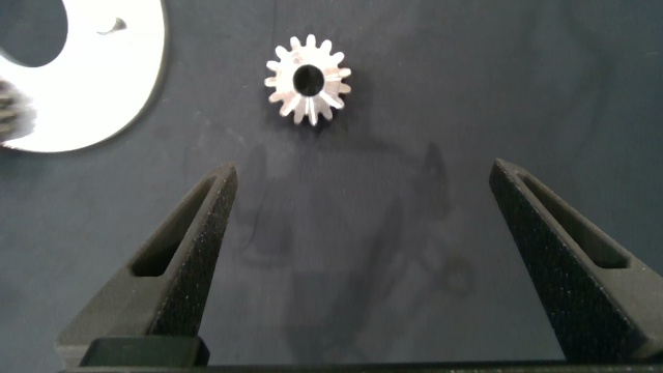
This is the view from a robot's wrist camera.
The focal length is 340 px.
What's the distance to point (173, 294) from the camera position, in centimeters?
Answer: 7.4
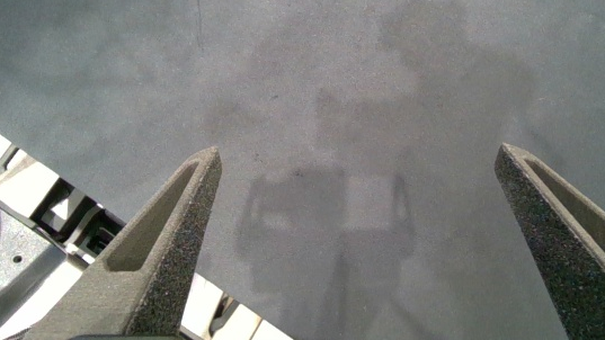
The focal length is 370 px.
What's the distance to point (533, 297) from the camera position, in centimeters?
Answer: 26.2
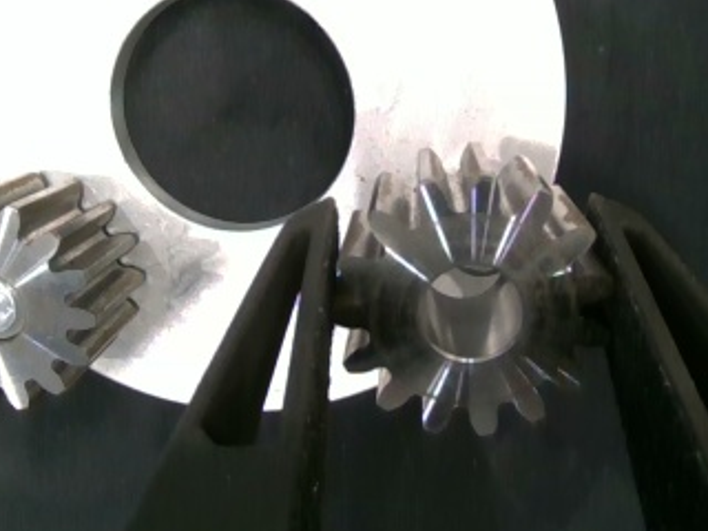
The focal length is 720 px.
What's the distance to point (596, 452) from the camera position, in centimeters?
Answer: 17.5
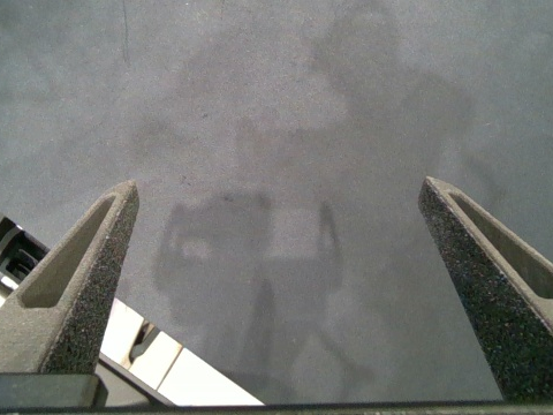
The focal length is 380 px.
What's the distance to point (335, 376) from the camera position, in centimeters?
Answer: 27.2
